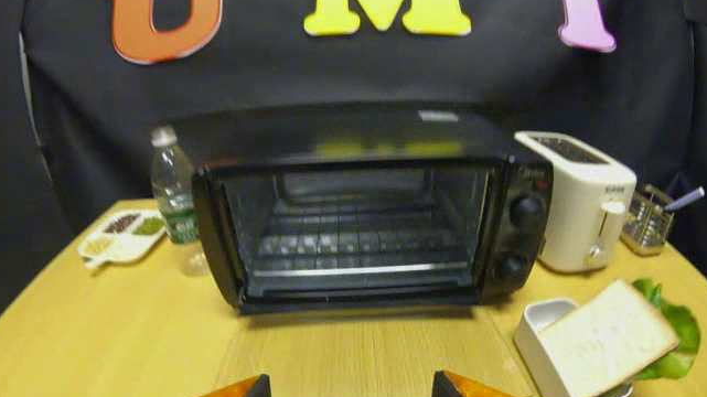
Along the camera's viewing axis, the electric oven at <362, 207> is 19.2 inches out.
The picture puts the table at <96, 357> at a depth of 10.5 inches.
The estimated depth of the surface at <238, 162> from the camera is 10.9 inches.
